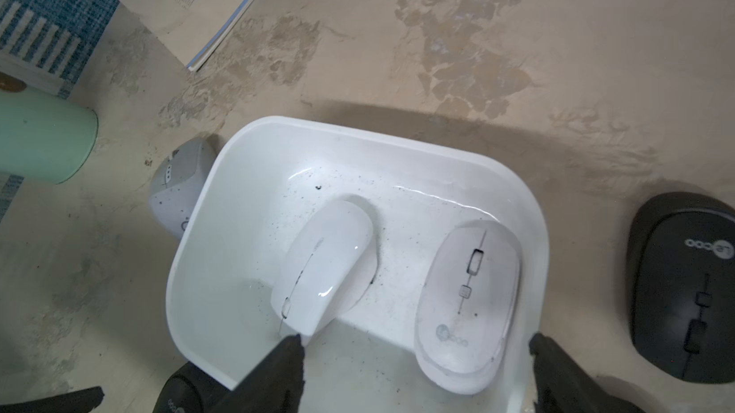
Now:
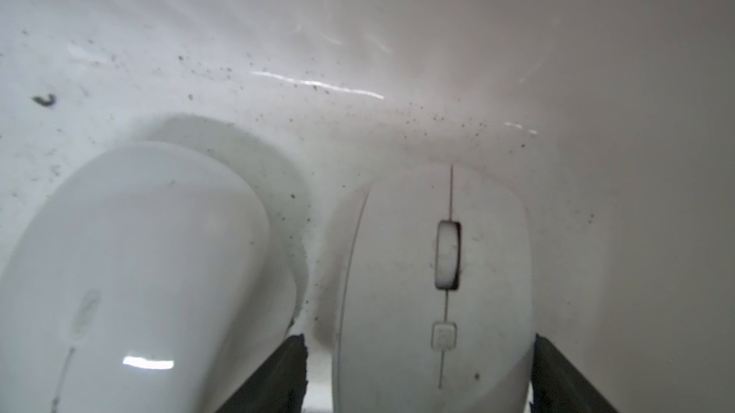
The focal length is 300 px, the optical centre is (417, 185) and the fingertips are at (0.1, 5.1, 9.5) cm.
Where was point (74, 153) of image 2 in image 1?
[320, 204]
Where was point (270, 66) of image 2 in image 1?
[386, 180]
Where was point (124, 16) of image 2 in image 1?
[347, 163]
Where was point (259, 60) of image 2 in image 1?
[384, 178]
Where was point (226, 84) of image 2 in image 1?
[371, 185]
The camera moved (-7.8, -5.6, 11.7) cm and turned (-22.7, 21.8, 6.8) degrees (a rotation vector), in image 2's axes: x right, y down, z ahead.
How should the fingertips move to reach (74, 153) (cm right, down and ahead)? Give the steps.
Match in image 1: (320, 204)
Lens distortion: small
With the camera's turn undone = (320, 204) rotated by (22.7, -21.8, -6.8) degrees = (152, 93)
Parallax in x = 152 - 74 = 78 px
Pixels from centre = 152 - 417 = -265 px
Depth = (focal length × move right - pixels from centre × move ahead) / parallax = (300 × (-7.8) - (-265) × 11.7) / 78 = (-2340 - (-3100.5)) / 78 = 760.5 / 78 = 9.8 cm
Right of the camera = (x - centre x) × depth / focal length = (74 - 417) × 9.8 / 300 = -11.2 cm
Down from the camera = (y - centre y) × depth / focal length = (153 - 185) × 9.8 / 300 = -1.0 cm
Offset = (right, down, depth) - fingertips = (-11.2, -1.0, 9.8) - (0.1, 5.1, 9.5) = (-11.3, -6.1, 0.3) cm
Between the fingers? no
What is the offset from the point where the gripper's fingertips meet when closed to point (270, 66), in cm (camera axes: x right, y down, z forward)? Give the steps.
Match in image 1: (386, 180)
Lens distortion: small
With the camera's turn undone = (386, 180) rotated by (22.7, -21.8, -6.8) degrees = (240, 56)
Parallax in x = 240 - 270 = -30 px
Pixels from centre = 240 - 417 = -177 px
Depth = (focal length × move right - pixels from centre × move ahead) / parallax = (300 × (-7.8) - (-177) × 11.7) / (-30) = (-2340 - (-2070.9)) / (-30) = -269.1 / (-30) = 9.0 cm
Right of the camera ≈ -4.4 cm
Down from the camera ≈ -3.3 cm
Offset = (right, down, depth) - fingertips = (-4.4, -3.3, 9.0) - (0.1, 5.1, 9.5) = (-4.5, -8.4, -0.5) cm
Between the fingers? no
